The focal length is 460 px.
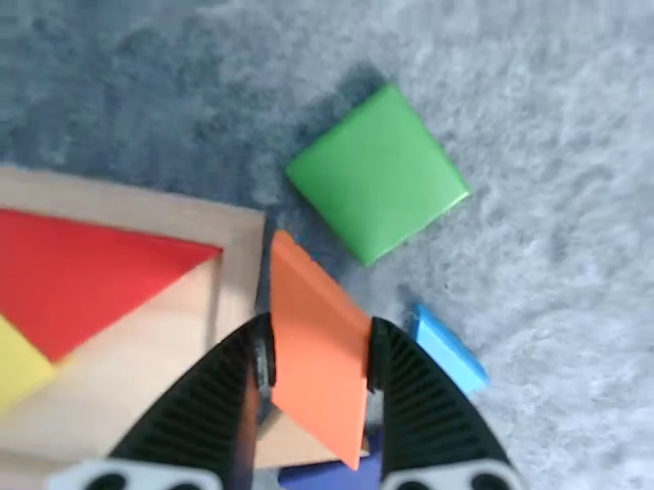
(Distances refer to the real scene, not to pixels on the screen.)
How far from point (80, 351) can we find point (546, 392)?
153 millimetres

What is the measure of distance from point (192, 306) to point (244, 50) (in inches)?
2.99

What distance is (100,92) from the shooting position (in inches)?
4.82

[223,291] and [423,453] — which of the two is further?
[223,291]

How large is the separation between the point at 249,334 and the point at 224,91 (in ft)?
0.21

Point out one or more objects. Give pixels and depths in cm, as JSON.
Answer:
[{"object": "green square", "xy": [378, 189], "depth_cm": 12.0}]

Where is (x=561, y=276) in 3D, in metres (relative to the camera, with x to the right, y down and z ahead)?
(0.066, 0.009, 0.137)

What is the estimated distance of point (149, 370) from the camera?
5.98 inches

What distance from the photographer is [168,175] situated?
130mm

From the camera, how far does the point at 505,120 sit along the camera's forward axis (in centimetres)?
12.2

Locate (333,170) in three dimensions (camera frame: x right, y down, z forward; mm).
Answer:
(-1, -19, 118)

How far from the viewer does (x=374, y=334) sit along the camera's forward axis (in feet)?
0.38

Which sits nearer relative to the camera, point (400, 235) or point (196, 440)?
point (196, 440)

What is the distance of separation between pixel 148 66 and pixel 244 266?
5.8 centimetres

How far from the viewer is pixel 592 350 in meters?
0.15

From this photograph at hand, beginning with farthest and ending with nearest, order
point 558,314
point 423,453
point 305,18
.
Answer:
1. point 558,314
2. point 305,18
3. point 423,453

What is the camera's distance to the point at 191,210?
125 millimetres

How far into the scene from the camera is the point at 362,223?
12.3cm
